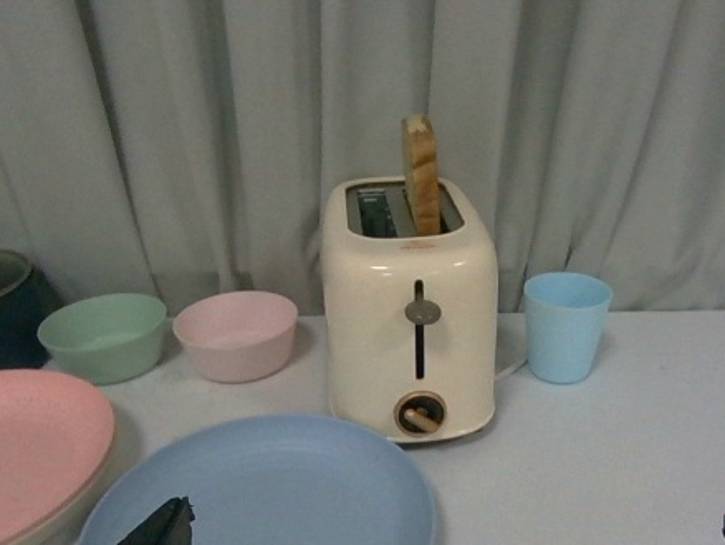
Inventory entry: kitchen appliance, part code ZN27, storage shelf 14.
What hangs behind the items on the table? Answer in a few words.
A grey curtain
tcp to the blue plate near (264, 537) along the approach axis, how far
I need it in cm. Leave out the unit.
24.4
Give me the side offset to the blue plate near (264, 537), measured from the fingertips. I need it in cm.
left by 8.6
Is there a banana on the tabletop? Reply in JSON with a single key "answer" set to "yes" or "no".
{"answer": "no"}
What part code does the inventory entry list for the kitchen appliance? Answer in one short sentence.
The part code listed is ZN27.
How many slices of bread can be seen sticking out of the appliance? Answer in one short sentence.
One slice of bread is sticking out.
